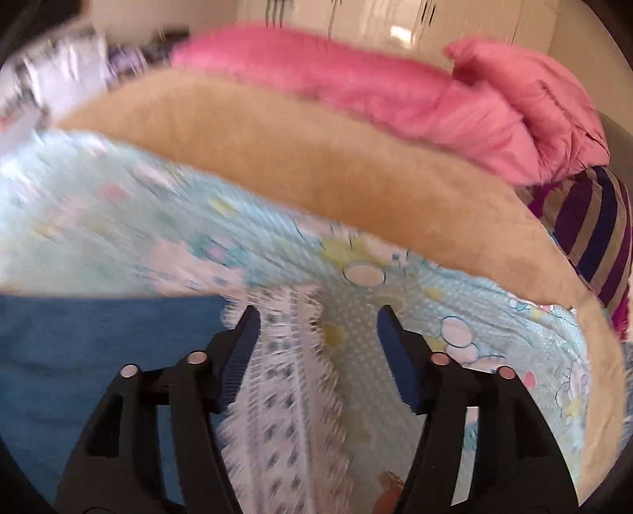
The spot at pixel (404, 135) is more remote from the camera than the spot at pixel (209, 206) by eight inches.
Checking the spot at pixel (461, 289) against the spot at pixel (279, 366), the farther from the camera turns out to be the spot at pixel (461, 289).
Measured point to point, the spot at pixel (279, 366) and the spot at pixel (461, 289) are seven inches apart.
